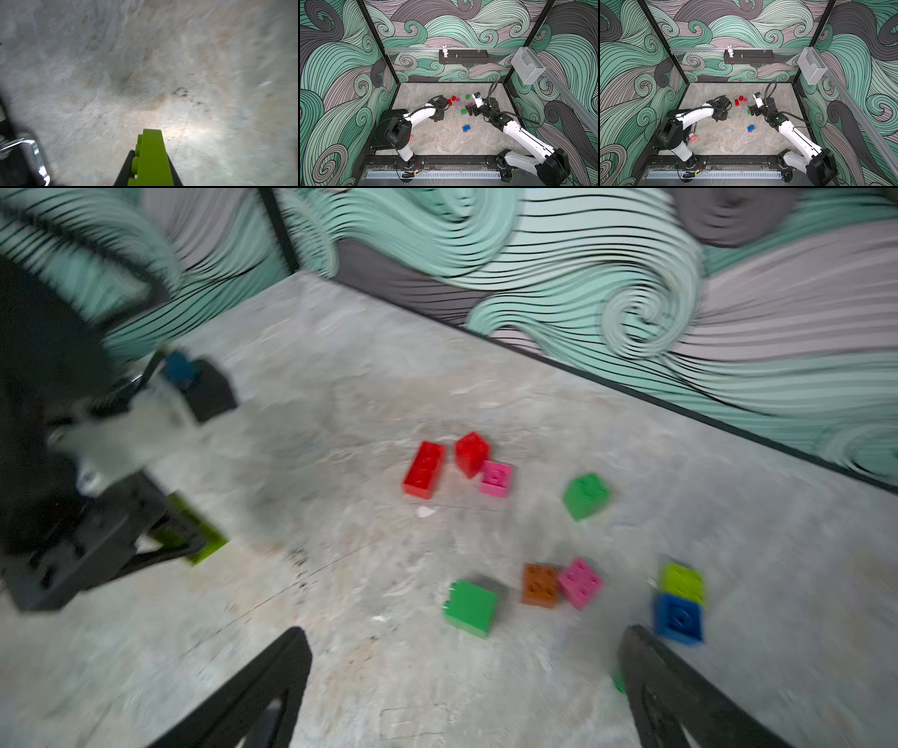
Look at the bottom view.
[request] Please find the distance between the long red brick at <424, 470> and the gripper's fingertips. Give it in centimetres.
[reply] 28.5 cm
